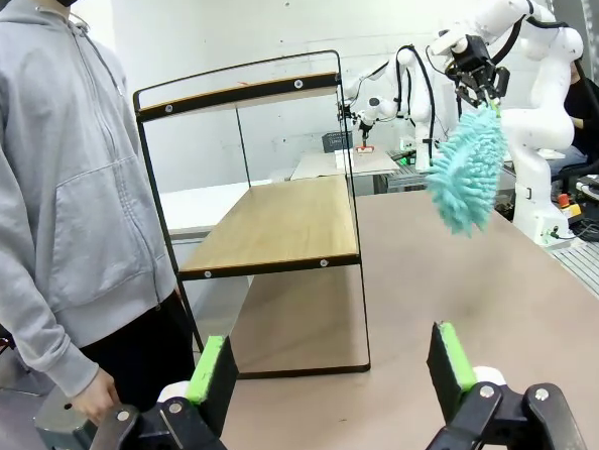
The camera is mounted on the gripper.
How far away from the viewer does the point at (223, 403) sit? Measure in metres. 0.119 m.
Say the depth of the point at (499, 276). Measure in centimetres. 56.9 cm.
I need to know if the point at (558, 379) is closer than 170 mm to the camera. No.
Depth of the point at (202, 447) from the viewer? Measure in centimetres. 8.0 cm.
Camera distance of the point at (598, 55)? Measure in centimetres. 236.5 cm.
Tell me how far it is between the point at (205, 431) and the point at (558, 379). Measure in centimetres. 42.4 cm.
